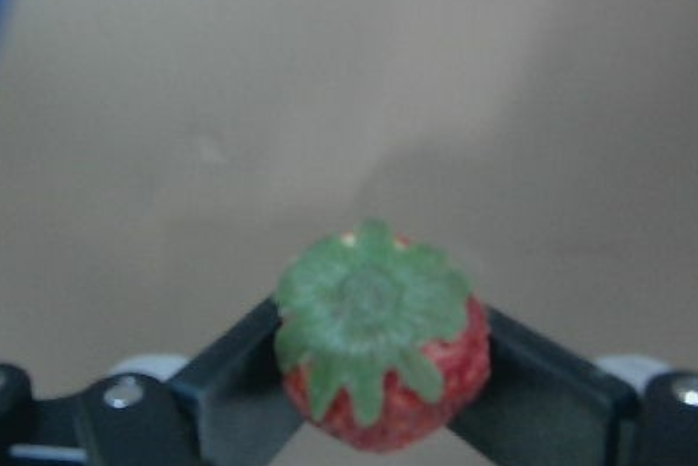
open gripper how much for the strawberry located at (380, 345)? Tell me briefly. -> In reality, the strawberry located at (380, 345) is 3.2 centimeters wide.
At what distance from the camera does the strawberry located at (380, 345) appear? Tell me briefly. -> From where the picture was taken, the strawberry located at (380, 345) is about 11.8 centimeters away.
